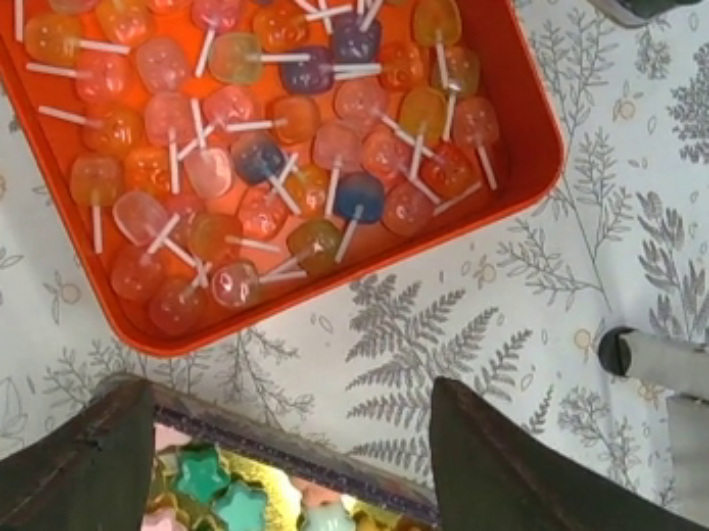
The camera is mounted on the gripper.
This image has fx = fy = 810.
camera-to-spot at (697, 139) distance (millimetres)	387
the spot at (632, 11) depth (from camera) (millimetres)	359
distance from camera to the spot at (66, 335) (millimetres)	333
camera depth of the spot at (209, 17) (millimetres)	333
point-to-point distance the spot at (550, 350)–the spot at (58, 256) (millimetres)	224
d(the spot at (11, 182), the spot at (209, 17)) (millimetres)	107
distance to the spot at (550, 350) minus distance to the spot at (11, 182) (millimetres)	51
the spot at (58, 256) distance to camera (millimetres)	331
